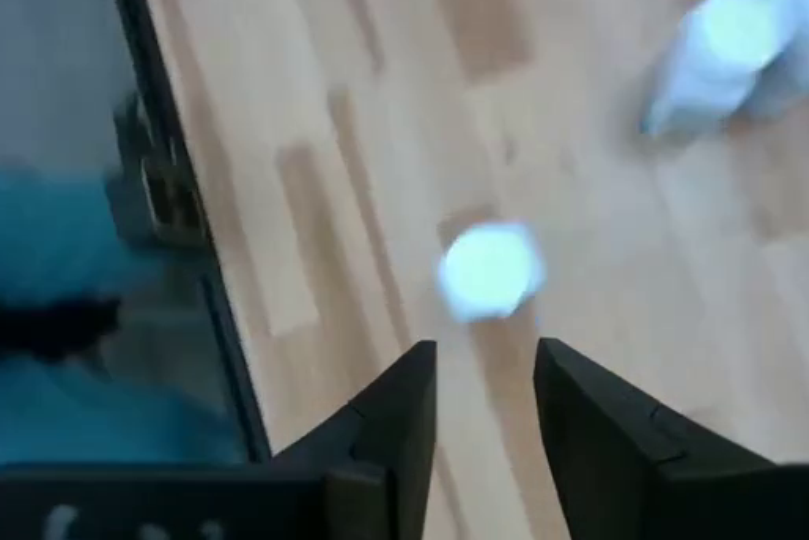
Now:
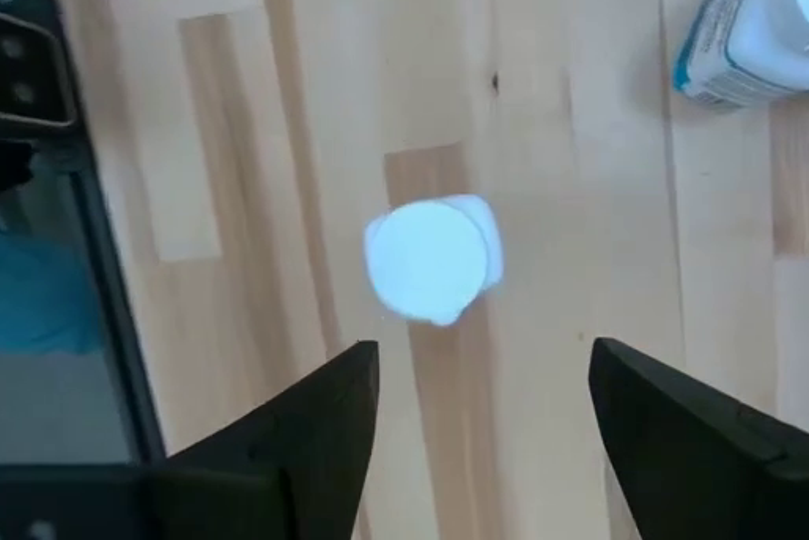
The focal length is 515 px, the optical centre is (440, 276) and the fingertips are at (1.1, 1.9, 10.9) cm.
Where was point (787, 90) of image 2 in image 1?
[722, 113]
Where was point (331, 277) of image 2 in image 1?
[407, 315]
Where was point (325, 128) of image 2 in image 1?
[388, 206]
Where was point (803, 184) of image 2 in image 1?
[766, 185]
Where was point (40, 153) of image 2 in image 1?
[184, 263]
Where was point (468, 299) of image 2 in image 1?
[516, 302]
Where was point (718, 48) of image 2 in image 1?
[667, 95]
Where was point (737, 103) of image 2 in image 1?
[695, 132]
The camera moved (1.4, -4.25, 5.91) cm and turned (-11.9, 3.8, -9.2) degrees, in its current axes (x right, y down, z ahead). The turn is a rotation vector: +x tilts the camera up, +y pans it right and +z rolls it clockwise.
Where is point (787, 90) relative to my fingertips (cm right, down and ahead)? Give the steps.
Same point in image 1: (722, 113)
Lens distortion: small
Without the rotation = (722, 113) rotated by (11.9, -3.8, 9.2) degrees = (732, 43)
Parallax in x = 732 - 787 = -55 px
Pixels from centre = 732 - 440 = 292 px
Depth = (focal length × move right - pixels from centre × move ahead) / parallax = (515 × 1.4 - 292 × 5.91) / (-55) = (721 - 1725.72) / (-55) = -1004.72 / (-55) = 18.3 cm
Right of the camera ≈ 12.5 cm
Down from the camera ≈ -6.8 cm
Offset = (right, down, depth) - fingertips = (12.5, -6.8, 18.3) - (1.1, 1.9, 10.9) = (11.4, -8.7, 7.4) cm
Between the fingers? no
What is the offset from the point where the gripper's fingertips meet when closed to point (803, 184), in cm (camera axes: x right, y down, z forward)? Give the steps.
Same point in image 1: (766, 185)
Lens distortion: small
Without the rotation = (766, 185) rotated by (11.9, -3.8, 9.2) degrees = (753, 128)
Parallax in y = 128 - 184 = -56 px
Pixels from centre = 128 - 276 = -148 px
Depth = (focal length × move down - pixels from centre × move ahead) / parallax = (515 × (-4.25) - (-148) × 5.91) / (-56) = (-2188.75 - (-874.68)) / (-56) = -1314.07 / (-56) = 23.5 cm
Right of the camera ≈ 16.7 cm
Down from the camera ≈ -4.3 cm
Offset = (right, down, depth) - fingertips = (16.7, -4.3, 23.5) - (1.1, 1.9, 10.9) = (15.6, -6.2, 12.6) cm
Between the fingers? no
